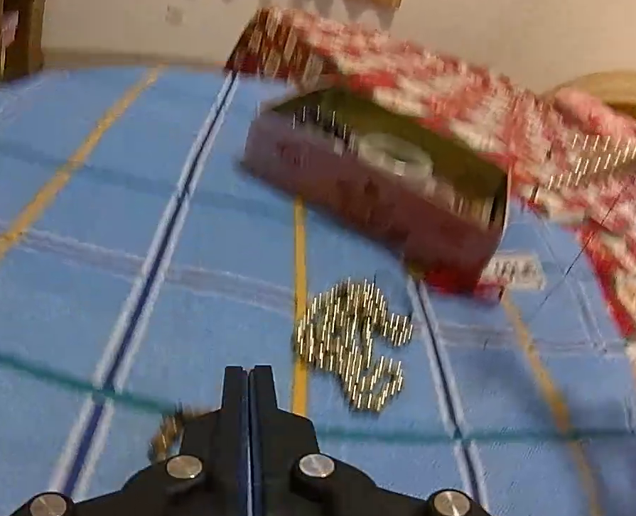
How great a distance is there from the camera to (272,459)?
81 millimetres

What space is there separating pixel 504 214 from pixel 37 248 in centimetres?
30.5

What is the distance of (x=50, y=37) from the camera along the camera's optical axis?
1687 mm

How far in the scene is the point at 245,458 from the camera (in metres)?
0.083

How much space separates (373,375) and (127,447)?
0.118m

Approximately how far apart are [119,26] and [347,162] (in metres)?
2.116

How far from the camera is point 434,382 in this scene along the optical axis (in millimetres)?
216

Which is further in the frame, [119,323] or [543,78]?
[543,78]

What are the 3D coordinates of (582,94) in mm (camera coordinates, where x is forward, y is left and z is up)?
(1768, -1340, 789)

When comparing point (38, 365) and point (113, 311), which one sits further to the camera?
point (113, 311)

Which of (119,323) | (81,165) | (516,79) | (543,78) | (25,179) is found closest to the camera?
(119,323)

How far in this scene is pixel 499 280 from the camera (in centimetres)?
31.9

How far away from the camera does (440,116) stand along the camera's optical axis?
0.676 metres

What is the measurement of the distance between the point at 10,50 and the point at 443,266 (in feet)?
6.333

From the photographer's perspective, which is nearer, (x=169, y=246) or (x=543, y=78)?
(x=169, y=246)

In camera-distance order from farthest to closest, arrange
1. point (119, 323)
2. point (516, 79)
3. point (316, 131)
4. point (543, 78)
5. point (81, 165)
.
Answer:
1. point (516, 79)
2. point (543, 78)
3. point (316, 131)
4. point (81, 165)
5. point (119, 323)

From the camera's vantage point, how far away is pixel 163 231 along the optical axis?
0.235m

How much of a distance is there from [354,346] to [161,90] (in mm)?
307

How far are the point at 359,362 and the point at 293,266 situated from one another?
0.233 ft

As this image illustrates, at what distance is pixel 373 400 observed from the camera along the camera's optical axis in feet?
0.633

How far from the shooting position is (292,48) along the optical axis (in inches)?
40.12

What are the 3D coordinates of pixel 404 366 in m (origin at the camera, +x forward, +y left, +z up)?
(0.219, -0.046, -0.055)

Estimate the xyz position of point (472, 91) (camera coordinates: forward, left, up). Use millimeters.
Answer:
(1101, -443, 455)
